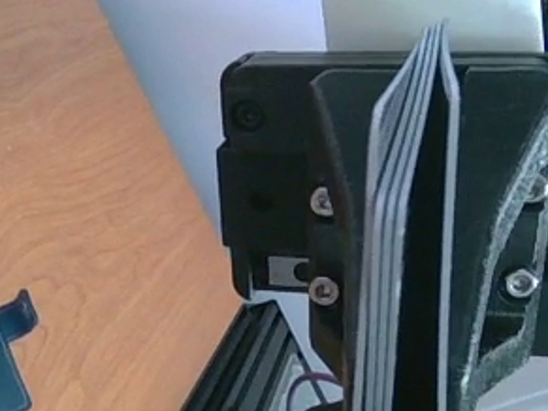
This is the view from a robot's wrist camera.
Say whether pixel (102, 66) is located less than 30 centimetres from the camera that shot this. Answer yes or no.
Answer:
no
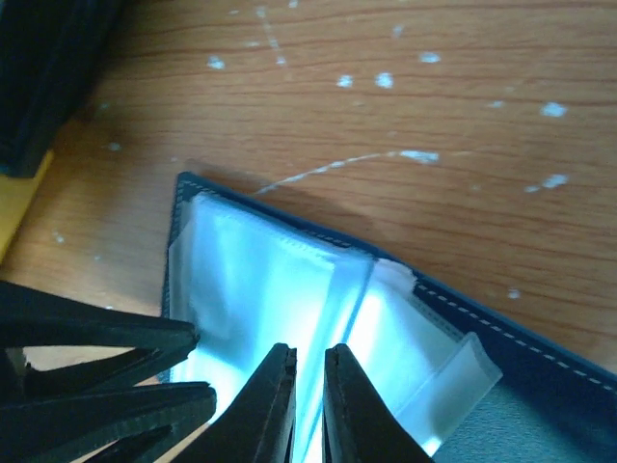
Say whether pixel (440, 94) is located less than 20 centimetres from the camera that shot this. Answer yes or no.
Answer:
yes
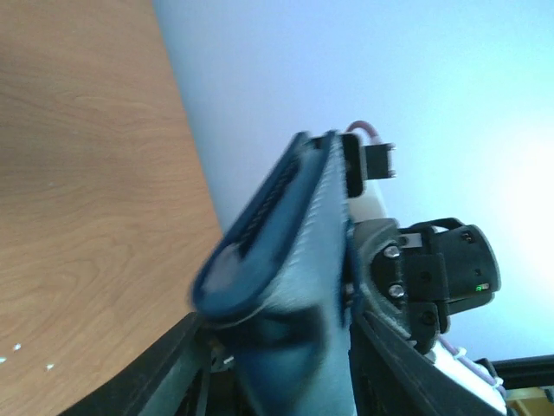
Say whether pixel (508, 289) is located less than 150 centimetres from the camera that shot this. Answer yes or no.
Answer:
yes
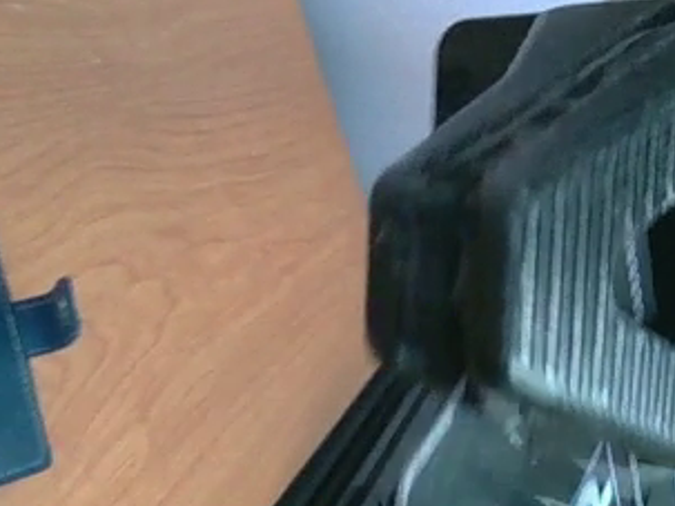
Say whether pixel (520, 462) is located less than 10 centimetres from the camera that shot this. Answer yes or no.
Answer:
yes
